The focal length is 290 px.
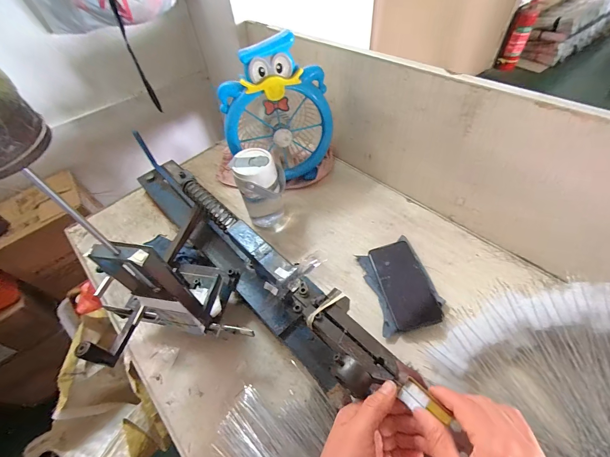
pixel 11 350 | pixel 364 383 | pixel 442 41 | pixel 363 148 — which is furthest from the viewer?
pixel 442 41

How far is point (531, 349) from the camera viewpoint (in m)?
0.415

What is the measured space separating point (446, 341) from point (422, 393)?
173 millimetres

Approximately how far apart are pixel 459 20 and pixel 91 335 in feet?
8.028

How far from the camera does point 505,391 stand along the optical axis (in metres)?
0.406

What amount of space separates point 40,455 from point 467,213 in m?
1.547

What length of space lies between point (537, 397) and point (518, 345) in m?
0.067

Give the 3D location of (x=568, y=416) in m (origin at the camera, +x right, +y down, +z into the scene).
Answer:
(0.343, 0.245, 0.381)

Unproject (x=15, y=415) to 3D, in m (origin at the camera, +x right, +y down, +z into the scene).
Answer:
(-0.993, 0.643, 1.003)

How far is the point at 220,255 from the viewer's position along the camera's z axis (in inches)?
21.88

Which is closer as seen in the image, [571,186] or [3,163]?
[3,163]

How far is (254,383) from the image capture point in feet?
1.494

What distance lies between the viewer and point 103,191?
107.1cm

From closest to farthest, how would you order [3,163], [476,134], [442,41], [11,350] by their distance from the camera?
1. [3,163]
2. [476,134]
3. [11,350]
4. [442,41]

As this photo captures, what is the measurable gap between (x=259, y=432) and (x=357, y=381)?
0.201 meters

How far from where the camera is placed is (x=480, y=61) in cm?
229.6

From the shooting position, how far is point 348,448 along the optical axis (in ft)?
0.822

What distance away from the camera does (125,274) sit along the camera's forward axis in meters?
0.344

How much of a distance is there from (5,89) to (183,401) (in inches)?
17.52

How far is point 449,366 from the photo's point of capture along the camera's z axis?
16.53 inches

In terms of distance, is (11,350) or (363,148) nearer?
(363,148)

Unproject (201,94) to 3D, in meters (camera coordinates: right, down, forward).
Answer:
(-0.385, -0.496, 1.084)

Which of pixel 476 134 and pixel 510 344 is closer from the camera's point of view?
pixel 510 344
